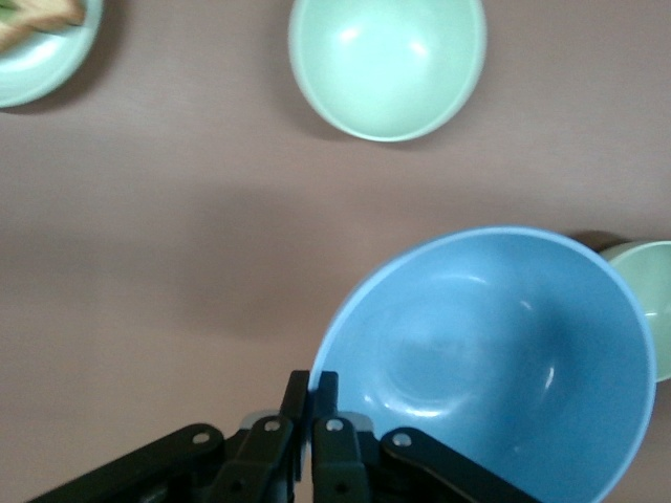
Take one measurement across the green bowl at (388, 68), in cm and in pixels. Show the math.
True size ≈ 13.4 cm
Edge pixels: (293, 70), (480, 70)
Size in pixels = 480 - 293 = 187 px
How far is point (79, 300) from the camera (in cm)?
37.7
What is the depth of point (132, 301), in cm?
37.9
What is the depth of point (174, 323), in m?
0.39
